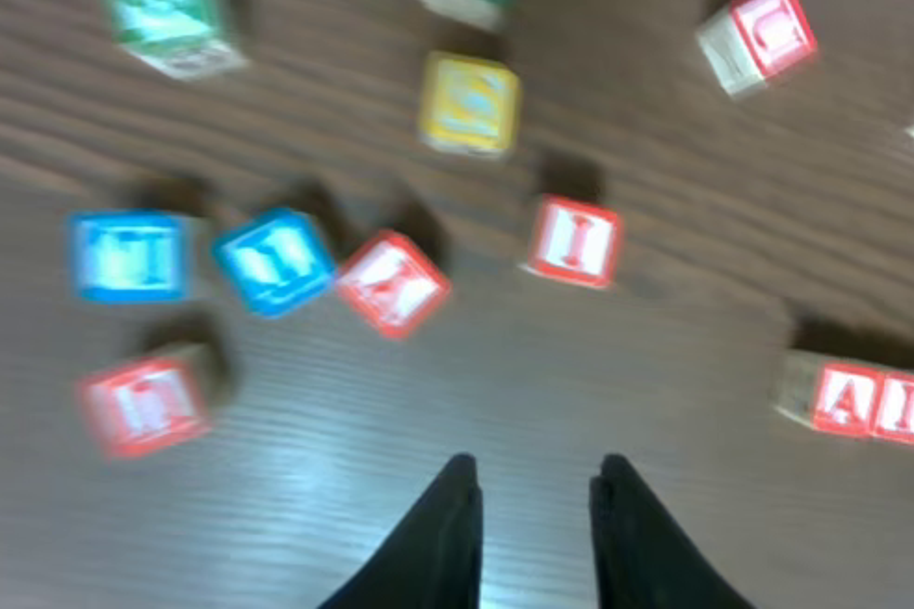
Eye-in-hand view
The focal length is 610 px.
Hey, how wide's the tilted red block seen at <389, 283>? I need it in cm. about 3.6cm
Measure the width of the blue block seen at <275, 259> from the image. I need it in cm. about 3.6cm
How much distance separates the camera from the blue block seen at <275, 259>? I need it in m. about 0.218m
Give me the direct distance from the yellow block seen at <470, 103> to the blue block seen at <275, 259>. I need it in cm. about 9.2cm
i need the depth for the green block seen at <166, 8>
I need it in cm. about 20.7cm
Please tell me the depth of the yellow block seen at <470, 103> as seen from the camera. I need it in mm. about 227mm
